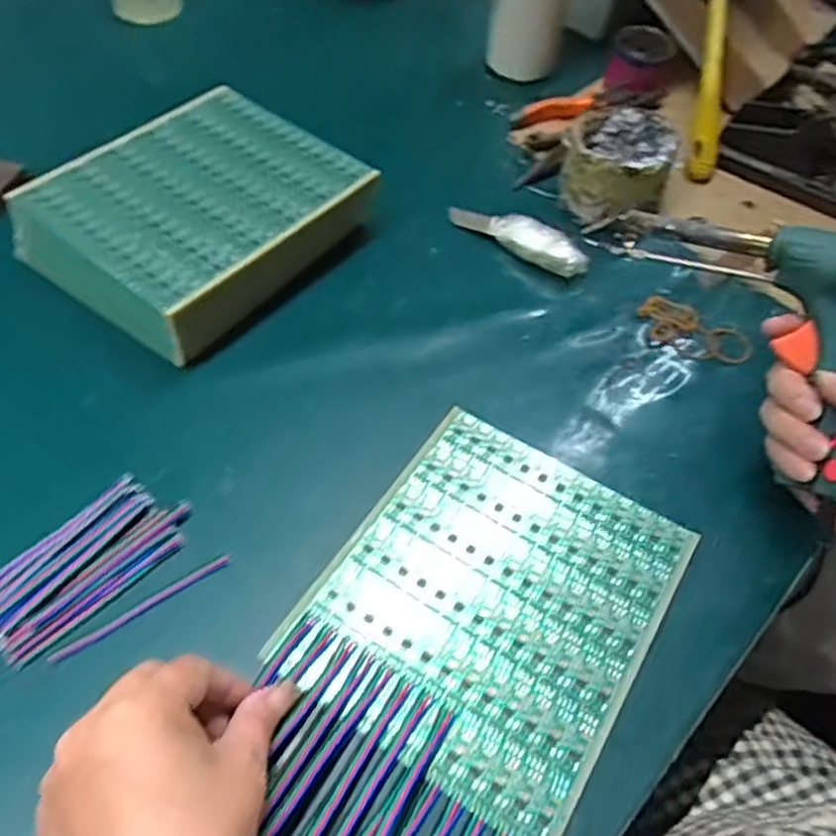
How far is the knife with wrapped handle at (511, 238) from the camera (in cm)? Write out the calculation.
Edges: (451, 207), (585, 271)
Real size ≈ 11.4 cm
Apparent size = √((585 − 451)² + (271 − 207)²) = 148 px
Focal length ≈ 720 px
Distance = focal length × real size / apparent size = 720 × 11.4 / 148 = 55.5 cm
